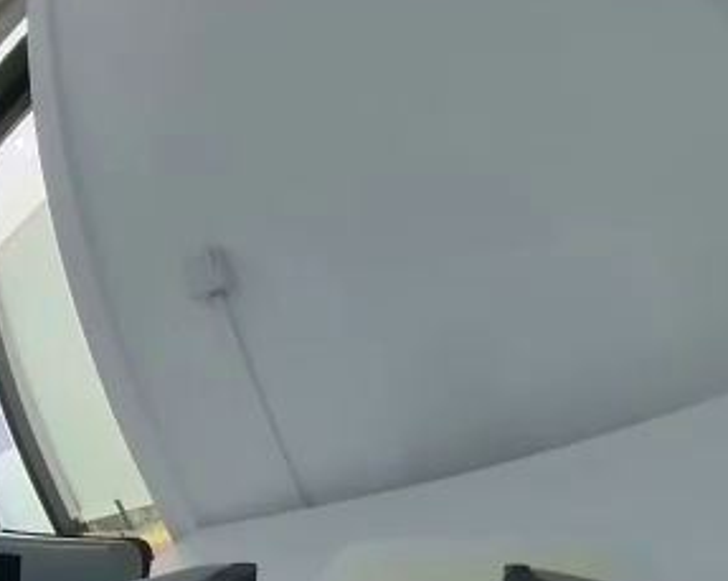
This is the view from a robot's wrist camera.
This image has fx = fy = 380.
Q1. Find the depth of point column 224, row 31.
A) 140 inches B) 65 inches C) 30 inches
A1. C

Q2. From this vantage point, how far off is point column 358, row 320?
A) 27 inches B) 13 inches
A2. A

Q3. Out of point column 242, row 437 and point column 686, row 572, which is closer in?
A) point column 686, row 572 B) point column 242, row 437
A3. A

